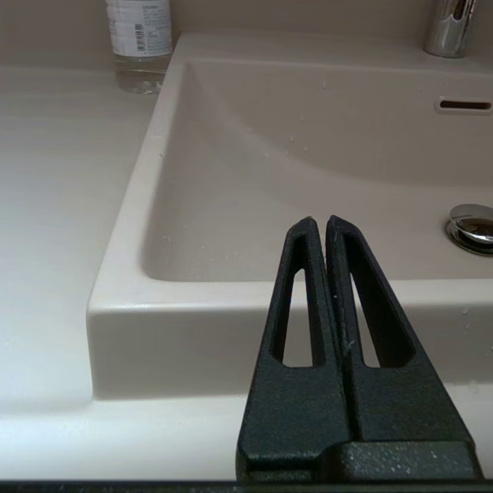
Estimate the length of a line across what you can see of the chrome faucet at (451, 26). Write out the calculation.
Physical span ≈ 4.3 cm
Edges: (431, 22), (467, 30)
Span in pixels = sqrt((467 - 431)^2 + (30 - 22)^2) = 37 px
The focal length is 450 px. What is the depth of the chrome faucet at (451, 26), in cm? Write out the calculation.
Distance = focal length * physical span / span in pixels = 450 * 4.3 / 37 = 52.3 cm
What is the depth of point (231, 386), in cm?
20.5
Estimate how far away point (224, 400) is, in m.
0.206
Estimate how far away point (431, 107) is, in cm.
48.7
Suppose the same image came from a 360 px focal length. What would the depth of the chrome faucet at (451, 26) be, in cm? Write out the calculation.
Distance = focal length * physical span / span in pixels = 360 * 4.3 / 37 = 41.8 cm
